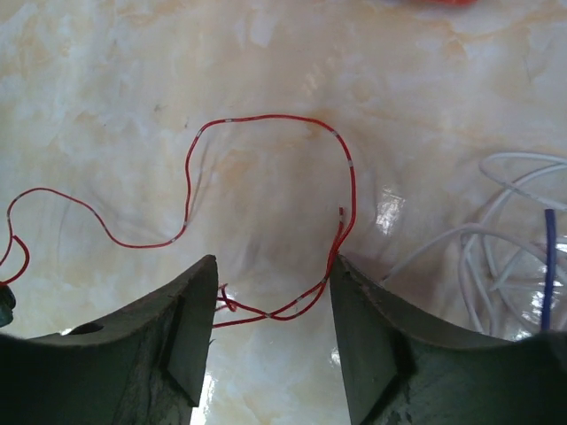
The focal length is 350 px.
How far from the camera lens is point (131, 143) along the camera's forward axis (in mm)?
201

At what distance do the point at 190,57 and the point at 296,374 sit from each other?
169mm

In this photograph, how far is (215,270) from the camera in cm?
14.0

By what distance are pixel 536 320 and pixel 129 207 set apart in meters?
0.202

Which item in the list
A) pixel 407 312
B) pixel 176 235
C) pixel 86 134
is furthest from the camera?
pixel 86 134

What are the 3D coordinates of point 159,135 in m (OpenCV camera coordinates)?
(-0.069, -0.044, 0.192)

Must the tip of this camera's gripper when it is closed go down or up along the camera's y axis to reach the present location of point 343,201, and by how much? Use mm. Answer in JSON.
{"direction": "up", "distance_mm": 26}

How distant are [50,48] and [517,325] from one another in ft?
0.997

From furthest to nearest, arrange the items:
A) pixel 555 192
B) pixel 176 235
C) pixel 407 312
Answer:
pixel 176 235 → pixel 555 192 → pixel 407 312

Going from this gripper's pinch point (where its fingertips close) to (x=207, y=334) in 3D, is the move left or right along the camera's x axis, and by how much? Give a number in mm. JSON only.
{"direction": "left", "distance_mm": 24}

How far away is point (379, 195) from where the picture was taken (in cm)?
14.5

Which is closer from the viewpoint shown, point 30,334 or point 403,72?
point 403,72

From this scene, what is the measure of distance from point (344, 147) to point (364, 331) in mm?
83

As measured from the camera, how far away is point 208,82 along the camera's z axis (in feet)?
0.586

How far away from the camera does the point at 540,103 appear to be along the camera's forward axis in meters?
0.121

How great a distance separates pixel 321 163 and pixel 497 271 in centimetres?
8.1

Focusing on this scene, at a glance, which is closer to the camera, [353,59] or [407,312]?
[407,312]

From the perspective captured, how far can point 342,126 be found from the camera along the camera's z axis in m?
0.151

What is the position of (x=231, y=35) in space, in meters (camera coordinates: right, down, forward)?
(-0.026, -0.090, 0.173)

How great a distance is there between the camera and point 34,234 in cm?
24.0

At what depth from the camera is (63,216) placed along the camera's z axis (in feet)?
0.745

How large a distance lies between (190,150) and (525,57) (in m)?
0.151

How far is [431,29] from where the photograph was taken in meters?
0.135

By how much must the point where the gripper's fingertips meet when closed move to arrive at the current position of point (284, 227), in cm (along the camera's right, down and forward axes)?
(0.4, -1.4, 1.3)

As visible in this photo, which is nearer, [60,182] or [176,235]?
[176,235]

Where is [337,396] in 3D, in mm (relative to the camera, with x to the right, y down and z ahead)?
(24, 80, 153)

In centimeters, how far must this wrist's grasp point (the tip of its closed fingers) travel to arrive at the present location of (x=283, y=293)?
2.2
